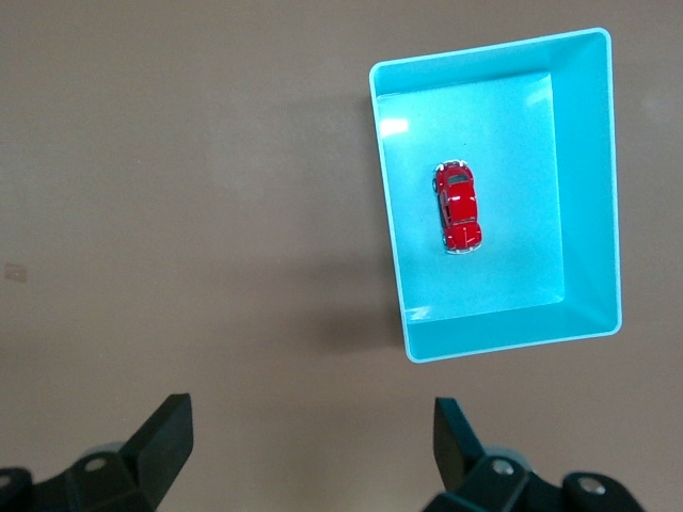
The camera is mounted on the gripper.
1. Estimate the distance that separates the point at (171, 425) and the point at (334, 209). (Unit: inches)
16 in
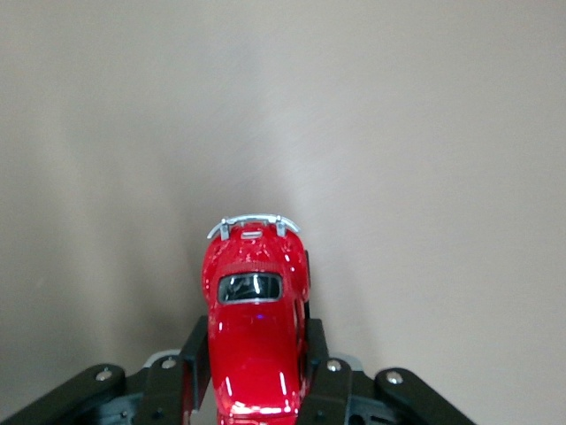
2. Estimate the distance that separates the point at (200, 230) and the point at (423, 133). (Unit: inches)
6 in
